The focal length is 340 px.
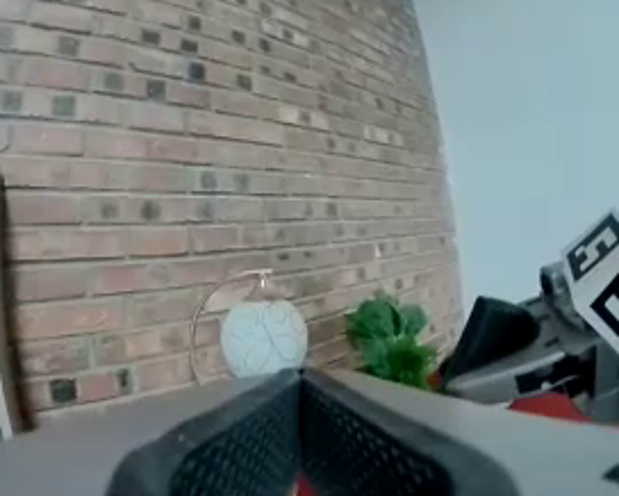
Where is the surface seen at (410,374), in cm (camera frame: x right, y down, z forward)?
(22.5, 28.4, 74.4)

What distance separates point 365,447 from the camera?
0.080 m

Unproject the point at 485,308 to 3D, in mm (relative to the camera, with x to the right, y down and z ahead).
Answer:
(146, 52, 272)

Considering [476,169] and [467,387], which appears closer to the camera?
[467,387]

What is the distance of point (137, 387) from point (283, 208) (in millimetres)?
474

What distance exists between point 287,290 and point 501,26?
4.272 feet

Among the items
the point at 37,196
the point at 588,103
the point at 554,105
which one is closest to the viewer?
the point at 37,196

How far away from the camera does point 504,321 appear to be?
0.271m

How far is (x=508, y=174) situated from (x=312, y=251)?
0.864m

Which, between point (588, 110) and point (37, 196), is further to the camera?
point (588, 110)

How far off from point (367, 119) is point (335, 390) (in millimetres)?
1024

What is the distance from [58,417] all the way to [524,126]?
5.049 feet

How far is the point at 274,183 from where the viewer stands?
761mm

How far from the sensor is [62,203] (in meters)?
0.475

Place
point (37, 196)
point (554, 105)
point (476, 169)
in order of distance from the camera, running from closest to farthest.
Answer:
point (37, 196) → point (554, 105) → point (476, 169)

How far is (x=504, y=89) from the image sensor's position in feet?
3.735

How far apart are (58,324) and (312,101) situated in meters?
0.767

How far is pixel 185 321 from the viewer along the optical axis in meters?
0.613

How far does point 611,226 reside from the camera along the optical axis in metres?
0.221

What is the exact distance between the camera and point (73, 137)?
483 millimetres

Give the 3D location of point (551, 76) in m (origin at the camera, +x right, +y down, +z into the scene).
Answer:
(0.888, -0.592, 1.004)

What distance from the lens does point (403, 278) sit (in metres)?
1.082

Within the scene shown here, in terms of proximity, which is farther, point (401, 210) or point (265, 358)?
point (401, 210)
